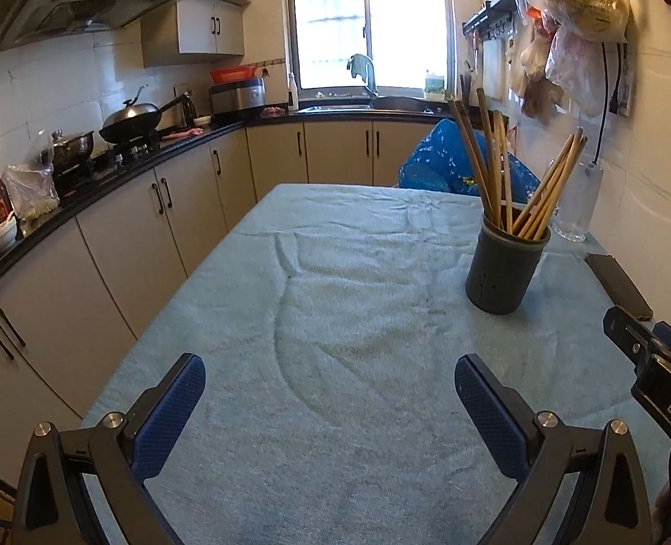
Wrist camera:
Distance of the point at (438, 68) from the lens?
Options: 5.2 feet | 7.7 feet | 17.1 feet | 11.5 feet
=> 5.2 feet
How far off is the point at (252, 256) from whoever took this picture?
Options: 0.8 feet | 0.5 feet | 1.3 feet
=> 1.3 feet
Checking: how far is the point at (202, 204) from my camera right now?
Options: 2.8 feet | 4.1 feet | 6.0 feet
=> 4.1 feet
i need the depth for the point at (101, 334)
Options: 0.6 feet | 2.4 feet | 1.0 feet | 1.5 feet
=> 2.4 feet
